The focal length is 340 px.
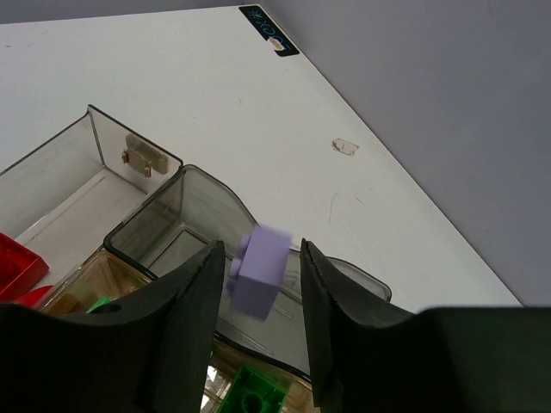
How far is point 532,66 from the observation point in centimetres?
25.2

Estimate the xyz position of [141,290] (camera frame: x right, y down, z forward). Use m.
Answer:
(-0.036, 0.021, 0.090)

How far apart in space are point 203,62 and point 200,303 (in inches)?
13.72

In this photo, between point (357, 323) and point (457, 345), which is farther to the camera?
point (357, 323)

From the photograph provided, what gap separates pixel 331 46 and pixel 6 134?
1.128 feet

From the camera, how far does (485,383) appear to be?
0.029m

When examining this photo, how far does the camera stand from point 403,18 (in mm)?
319

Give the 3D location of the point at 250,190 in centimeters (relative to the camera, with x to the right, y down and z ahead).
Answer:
(-2.3, -1.9, 30.8)

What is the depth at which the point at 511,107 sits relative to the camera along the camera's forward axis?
27.2 centimetres

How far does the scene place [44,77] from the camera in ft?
1.031

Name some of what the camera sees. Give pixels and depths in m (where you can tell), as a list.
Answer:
- box (170, 209): 0.238 m
- pale purple brick (259, 272)

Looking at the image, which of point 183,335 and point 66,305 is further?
point 66,305

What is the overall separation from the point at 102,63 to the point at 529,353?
0.406 meters

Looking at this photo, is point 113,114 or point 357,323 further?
point 113,114

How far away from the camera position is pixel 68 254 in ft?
0.777

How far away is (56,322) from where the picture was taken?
40 mm

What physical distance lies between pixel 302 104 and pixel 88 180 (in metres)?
0.238

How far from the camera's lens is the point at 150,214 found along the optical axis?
0.212 meters
